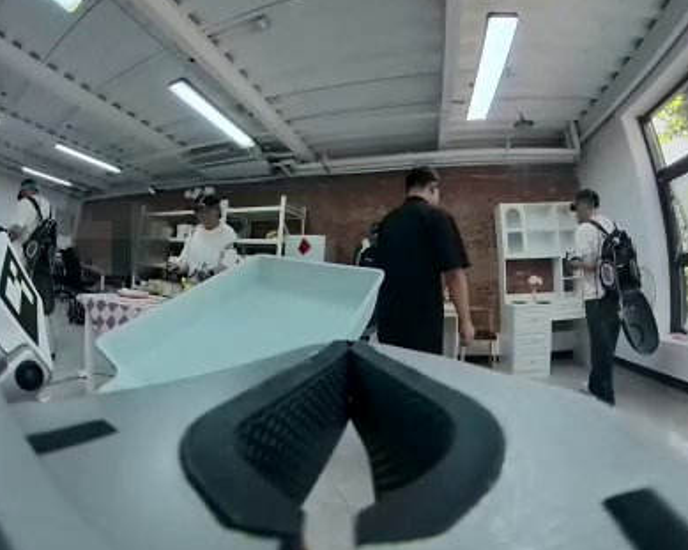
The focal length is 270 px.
Would you say the surface at (x=250, y=174) lies more than 2.9 m from where the camera is?
Options: Yes | No
Yes
Would you say the surface at (x=289, y=45) lies more than 1.2 m from where the camera is?
Options: Yes | No
Yes
Would you say the surface at (x=207, y=135) lies more than 7 m from where the camera is?
Options: No | Yes
No
Would you say the surface at (x=501, y=296) lies more than 2 m from where the camera is?
Options: No | Yes
Yes
Would you say the surface at (x=276, y=195) lies more than 7 m from where the camera is?
Options: No | Yes
No
